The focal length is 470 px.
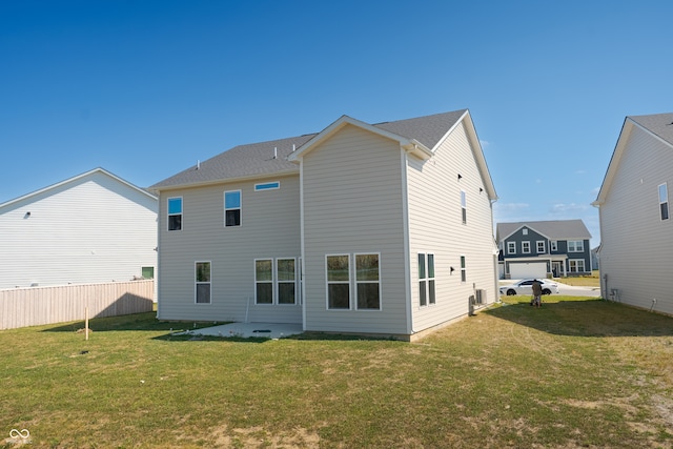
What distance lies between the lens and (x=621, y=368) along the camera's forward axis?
873 centimetres

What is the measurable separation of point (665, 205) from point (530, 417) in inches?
558

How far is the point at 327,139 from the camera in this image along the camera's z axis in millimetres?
13492

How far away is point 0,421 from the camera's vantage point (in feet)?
21.1

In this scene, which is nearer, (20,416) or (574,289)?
(20,416)

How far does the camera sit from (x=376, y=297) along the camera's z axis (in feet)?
41.6

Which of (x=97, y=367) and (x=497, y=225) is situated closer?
(x=97, y=367)

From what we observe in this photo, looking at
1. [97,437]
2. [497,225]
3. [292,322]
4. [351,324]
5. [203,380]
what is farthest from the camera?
[497,225]

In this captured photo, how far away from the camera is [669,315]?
16.2 metres

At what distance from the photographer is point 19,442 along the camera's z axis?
561cm

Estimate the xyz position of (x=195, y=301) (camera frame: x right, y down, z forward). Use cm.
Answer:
(-534, 290, 1759)

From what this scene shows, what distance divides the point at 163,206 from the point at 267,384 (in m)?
12.5

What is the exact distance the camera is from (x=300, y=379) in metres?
8.25

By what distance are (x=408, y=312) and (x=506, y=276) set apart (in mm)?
49295

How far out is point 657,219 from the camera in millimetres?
17016

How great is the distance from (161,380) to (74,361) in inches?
134

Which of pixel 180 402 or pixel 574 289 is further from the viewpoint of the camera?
pixel 574 289

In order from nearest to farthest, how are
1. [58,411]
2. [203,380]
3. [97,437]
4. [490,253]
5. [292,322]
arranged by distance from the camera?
1. [97,437]
2. [58,411]
3. [203,380]
4. [292,322]
5. [490,253]

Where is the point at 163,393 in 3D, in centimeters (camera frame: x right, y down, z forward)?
(-278, 272, 750)

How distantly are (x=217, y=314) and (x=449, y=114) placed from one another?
38.0 feet

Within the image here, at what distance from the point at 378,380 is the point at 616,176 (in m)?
19.1

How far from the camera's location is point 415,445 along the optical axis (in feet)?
17.3

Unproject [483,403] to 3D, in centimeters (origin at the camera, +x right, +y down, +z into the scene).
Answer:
(209, 255, 664)
